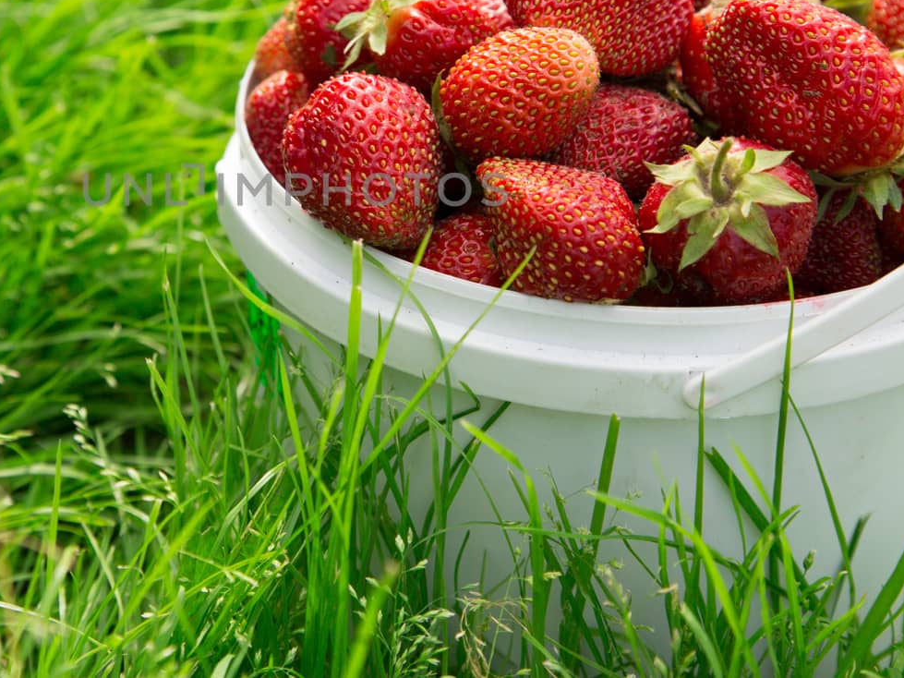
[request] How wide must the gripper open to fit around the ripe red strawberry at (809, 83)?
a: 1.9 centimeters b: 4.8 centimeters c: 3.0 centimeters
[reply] c
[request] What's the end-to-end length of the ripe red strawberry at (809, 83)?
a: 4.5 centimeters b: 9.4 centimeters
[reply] a
